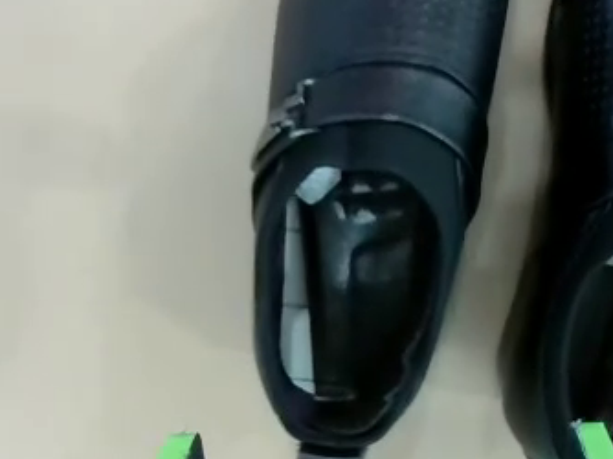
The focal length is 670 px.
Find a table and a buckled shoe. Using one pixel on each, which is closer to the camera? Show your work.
Table: at (11, 76), depth ≈ 28.4 cm
Buckled shoe: at (373, 131), depth ≈ 19.7 cm
Compare the depths: 19.7 < 28.4
Answer: buckled shoe
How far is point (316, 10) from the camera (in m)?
0.228
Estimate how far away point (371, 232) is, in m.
0.266
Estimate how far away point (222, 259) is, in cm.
30.8
